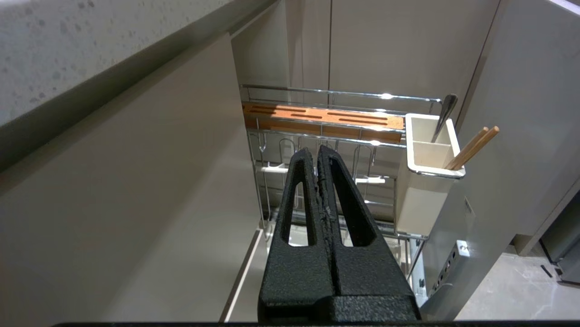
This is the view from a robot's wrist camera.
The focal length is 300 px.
**Question:** How far off is point (355, 69) from whoever took this picture? I need it in millimetres. Just the number.
**Answer:** 708

**Question:** what is distance between point (355, 69) and point (408, 199)
I need it in millimetres. Just the number.
**Answer:** 363

**Question:** Taking depth into account, what's the distance between point (543, 52) and point (430, 38)? I need it in millimetres. Just the number.
**Answer:** 256

**Question:** Please report the distance between the lens and point (408, 199). I need it in millimetres. Just the number.
**Answer:** 492

**Question:** From where this photo was taken, how far away is point (430, 38)? I need it in millimetres. Just the number.
**Answer:** 621

**Question:** Of point (543, 52) and point (149, 43), which lies nearer to the camera?
**Answer:** point (149, 43)

**Question:** Let me know the depth of point (540, 36). I need it in millimetres. Just the number.
**Answer:** 412

